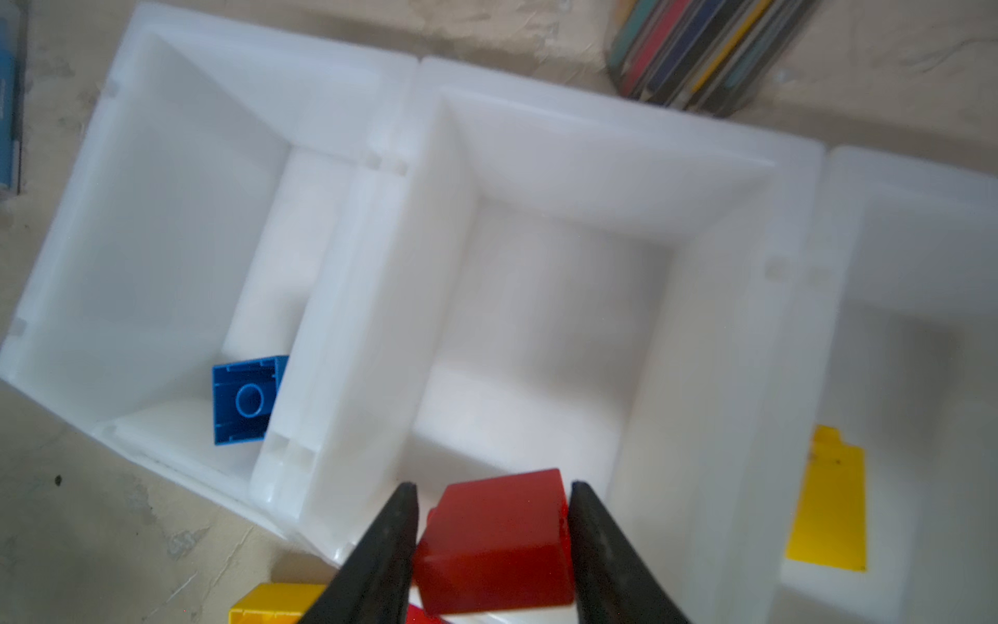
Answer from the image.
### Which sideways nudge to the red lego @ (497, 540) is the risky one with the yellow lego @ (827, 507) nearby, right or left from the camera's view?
right

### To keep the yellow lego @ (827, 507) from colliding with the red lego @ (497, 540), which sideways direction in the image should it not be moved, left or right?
left

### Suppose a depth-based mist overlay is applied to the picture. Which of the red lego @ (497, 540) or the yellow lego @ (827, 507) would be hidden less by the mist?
the red lego

